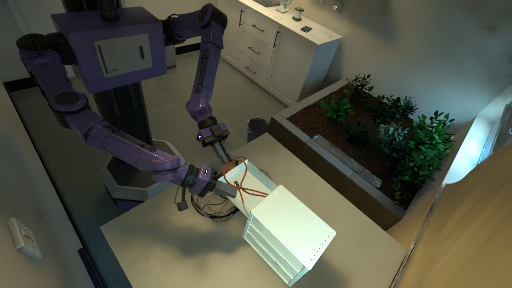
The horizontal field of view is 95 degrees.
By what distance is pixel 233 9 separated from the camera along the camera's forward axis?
2.575 metres

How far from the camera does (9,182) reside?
2.360 feet

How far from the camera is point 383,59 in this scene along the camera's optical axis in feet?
6.903

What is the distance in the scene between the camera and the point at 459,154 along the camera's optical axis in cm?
142.2

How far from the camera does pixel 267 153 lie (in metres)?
1.126

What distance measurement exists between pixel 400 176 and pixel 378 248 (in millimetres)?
726

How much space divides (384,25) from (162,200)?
2176mm

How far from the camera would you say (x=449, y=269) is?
0.637 metres

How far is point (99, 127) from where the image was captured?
0.643m

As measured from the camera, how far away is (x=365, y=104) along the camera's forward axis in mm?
2165

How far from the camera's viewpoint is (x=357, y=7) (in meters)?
2.079

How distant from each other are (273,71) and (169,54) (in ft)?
3.898

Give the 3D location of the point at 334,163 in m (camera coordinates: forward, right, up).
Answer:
(1.553, 0.515, -0.128)

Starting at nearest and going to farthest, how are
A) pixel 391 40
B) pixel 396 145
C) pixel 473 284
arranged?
pixel 473 284
pixel 396 145
pixel 391 40

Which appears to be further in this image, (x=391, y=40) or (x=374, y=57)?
(x=374, y=57)

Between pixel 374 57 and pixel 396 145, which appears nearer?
pixel 396 145

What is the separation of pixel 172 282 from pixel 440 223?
100.3 cm

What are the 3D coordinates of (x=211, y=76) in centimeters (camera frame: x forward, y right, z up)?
(84.0, -15.8, 24.0)

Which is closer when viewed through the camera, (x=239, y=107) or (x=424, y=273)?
(x=424, y=273)

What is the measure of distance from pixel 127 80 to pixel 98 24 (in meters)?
0.226

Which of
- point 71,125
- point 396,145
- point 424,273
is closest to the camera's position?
point 71,125

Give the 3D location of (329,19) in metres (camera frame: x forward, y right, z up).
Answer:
(2.295, 0.713, 1.208)

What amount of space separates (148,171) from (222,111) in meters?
1.105
